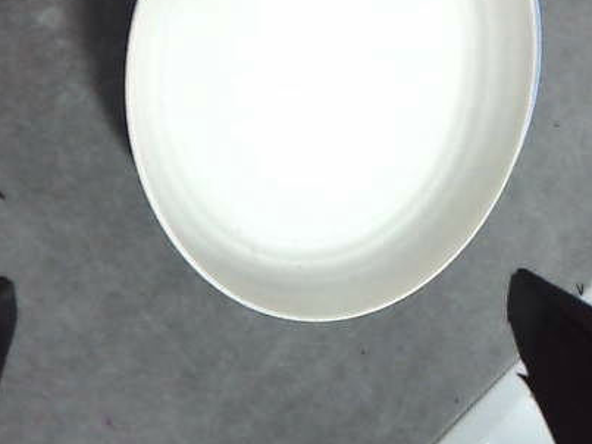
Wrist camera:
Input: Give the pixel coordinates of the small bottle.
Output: no small bottle visible
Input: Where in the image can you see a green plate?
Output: not in this picture
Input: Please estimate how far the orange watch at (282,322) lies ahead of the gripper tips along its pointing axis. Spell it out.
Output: orange watch not visible
